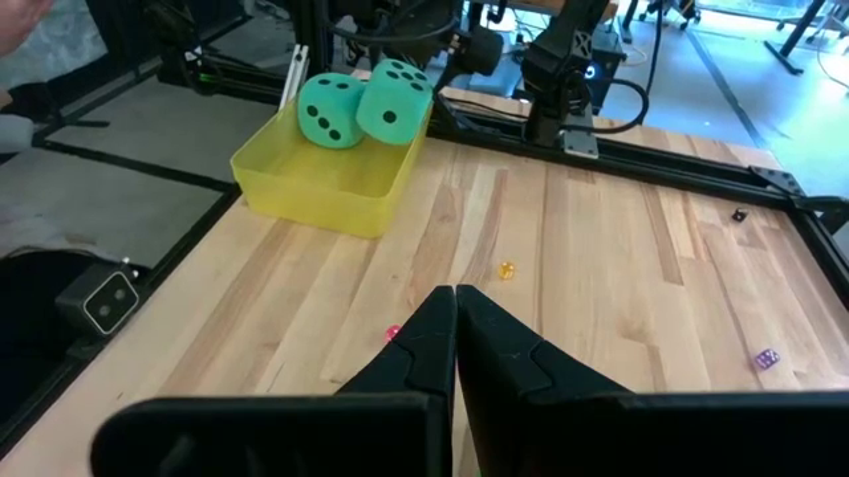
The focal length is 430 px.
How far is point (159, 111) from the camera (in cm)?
235.1
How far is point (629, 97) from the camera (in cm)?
257.6
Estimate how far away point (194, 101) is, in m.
2.470
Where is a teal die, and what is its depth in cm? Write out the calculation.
Location: (332, 92)
Edges: (330, 73), (330, 147)
Apparent size = 147 − 73 = 74 px
Real size ≈ 10.2 cm
Depth = focal length × real size ÷ apparent size = 430 × 10.2 ÷ 74 = 59.3 cm
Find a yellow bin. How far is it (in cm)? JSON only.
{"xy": [293, 184], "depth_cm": 46.7}
